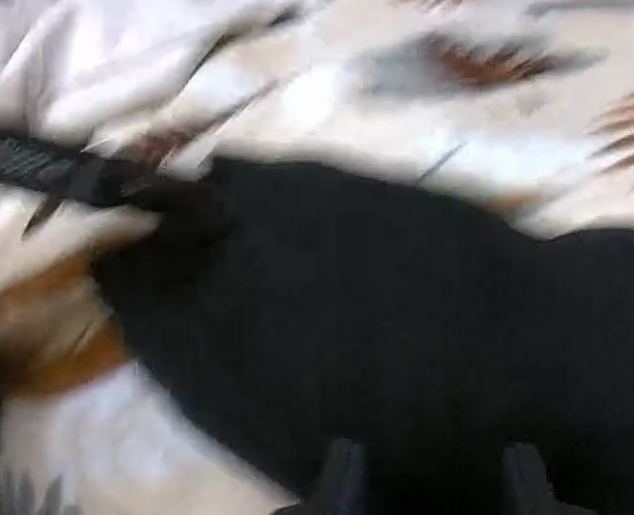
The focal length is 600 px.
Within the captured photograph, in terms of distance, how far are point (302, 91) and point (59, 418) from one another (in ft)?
0.81

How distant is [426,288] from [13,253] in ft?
0.95

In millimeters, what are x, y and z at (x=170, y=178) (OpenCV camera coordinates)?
(-54, -29, 211)

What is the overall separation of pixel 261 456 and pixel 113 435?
77 mm

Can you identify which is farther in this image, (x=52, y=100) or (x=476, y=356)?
(x=52, y=100)

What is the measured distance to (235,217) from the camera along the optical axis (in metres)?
0.26

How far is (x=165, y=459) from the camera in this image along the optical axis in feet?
0.69

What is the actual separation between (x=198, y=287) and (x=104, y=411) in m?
0.07

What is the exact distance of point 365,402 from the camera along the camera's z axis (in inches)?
6.95

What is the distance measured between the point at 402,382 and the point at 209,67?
13.49 inches

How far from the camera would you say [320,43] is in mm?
470

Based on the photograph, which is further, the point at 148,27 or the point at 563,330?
the point at 148,27

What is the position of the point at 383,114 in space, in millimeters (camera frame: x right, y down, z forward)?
(39, -88, 357)

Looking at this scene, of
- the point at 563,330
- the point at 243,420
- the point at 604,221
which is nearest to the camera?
the point at 563,330

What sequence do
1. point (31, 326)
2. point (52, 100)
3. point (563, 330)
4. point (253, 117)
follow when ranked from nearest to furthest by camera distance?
1. point (563, 330)
2. point (31, 326)
3. point (253, 117)
4. point (52, 100)

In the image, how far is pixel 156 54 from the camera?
16.85 inches

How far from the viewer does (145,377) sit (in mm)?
243

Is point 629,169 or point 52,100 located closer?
point 629,169

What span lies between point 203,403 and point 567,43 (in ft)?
1.17

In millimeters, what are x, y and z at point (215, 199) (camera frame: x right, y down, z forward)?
(-47, -27, 268)

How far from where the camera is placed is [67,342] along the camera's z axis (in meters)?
0.28

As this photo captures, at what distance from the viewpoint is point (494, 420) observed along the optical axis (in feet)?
0.52

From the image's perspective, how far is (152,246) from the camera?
0.26 m
